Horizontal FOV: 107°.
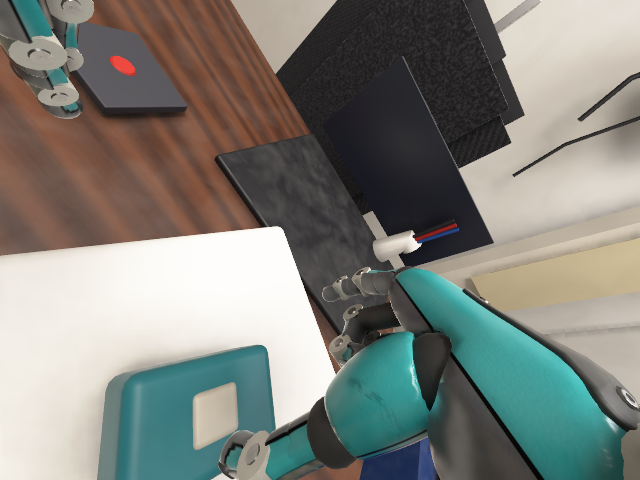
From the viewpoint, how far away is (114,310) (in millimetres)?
127

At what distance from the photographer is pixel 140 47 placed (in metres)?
0.326

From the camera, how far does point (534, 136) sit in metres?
1.130

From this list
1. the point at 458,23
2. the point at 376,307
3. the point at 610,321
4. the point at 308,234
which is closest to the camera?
the point at 376,307

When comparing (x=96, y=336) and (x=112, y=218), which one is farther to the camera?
(x=112, y=218)

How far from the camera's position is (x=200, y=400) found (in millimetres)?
107

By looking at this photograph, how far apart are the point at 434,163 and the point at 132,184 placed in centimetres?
55.6

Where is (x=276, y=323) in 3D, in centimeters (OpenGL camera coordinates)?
(-3.6, -7.0, -20.0)

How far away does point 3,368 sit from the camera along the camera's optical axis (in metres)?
0.096

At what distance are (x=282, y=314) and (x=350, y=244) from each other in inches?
15.07

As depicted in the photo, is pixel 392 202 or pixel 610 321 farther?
pixel 610 321

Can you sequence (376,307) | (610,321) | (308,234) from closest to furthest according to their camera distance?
(376,307) → (308,234) → (610,321)

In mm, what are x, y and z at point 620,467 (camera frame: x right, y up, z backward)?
(36, -27, -29)

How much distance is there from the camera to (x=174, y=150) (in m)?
0.331

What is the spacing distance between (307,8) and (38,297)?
1711 millimetres

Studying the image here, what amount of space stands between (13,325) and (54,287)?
1.9 centimetres

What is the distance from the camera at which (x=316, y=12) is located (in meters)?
1.261

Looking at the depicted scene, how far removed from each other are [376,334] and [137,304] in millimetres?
132

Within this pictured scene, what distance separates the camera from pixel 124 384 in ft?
0.313

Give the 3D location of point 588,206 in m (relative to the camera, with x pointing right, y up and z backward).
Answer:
(1.309, 0.163, -1.164)

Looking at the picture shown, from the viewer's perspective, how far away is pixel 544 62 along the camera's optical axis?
1.013 m

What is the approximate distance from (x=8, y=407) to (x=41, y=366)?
15mm

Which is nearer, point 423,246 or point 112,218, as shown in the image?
point 112,218
